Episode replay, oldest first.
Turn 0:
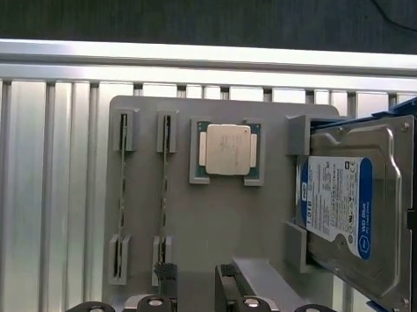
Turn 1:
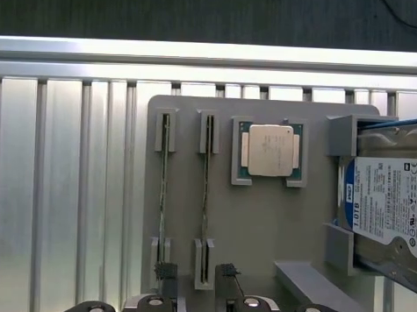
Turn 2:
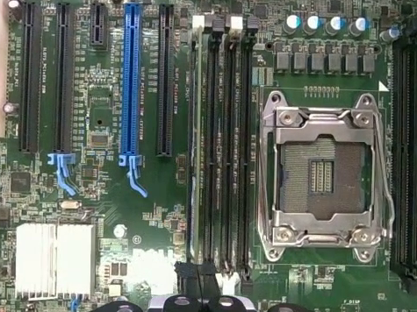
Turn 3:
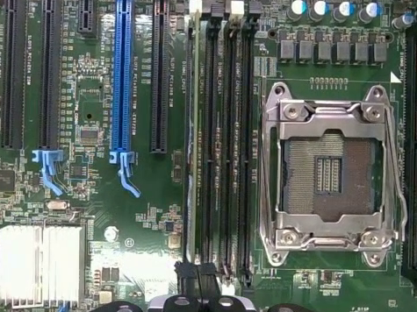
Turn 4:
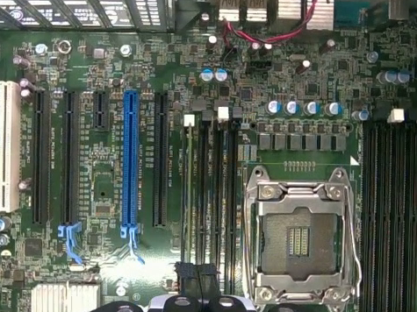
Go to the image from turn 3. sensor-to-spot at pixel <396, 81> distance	0.206m
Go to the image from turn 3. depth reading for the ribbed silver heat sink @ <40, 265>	0.180m
